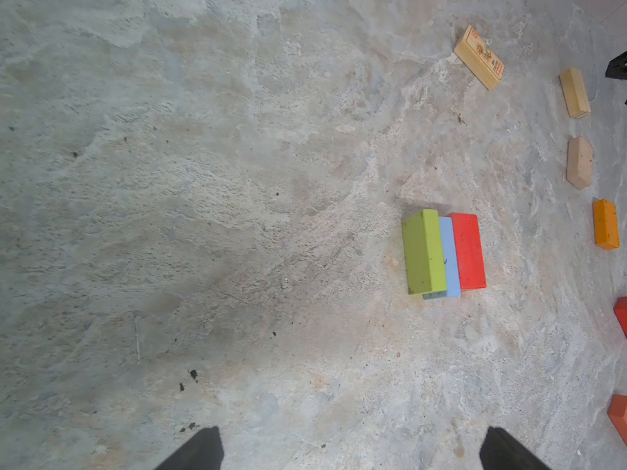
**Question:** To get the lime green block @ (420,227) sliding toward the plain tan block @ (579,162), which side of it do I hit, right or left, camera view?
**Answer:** left

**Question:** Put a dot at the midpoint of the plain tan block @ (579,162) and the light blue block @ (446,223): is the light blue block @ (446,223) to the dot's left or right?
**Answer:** left

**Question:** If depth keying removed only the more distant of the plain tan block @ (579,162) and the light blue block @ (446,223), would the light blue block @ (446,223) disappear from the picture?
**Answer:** no

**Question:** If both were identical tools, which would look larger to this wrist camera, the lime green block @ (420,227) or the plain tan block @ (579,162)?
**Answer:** the lime green block

